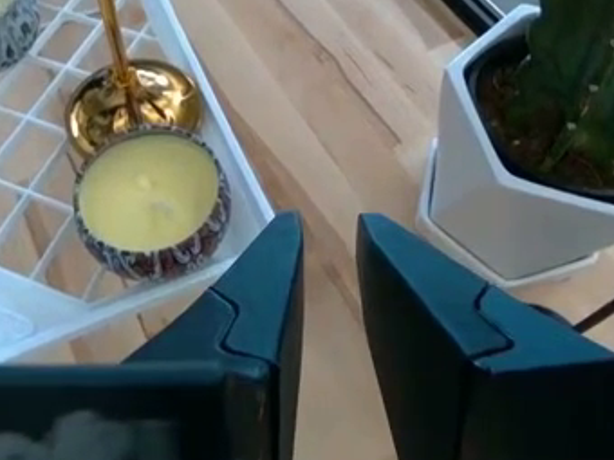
When the small round candle jar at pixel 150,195 is moved to the white lattice tray at pixel 26,293, does it go right or left in the photo?
left
Picture-wise, does getting the white lattice tray at pixel 26,293 to the small round candle jar require moving it down or up?
up
Is a finger opening of 3 cm too small for the small round candle jar? (Y/N)
Y
